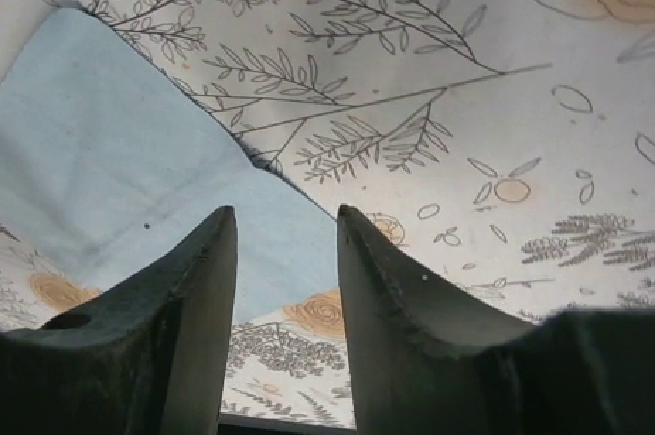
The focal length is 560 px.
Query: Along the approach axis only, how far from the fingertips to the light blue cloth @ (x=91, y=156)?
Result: About 45 mm.
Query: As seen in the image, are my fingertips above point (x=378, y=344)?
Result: Yes.
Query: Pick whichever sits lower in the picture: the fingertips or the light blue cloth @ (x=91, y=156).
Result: The fingertips.
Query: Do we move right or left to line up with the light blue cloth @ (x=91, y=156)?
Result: Left.
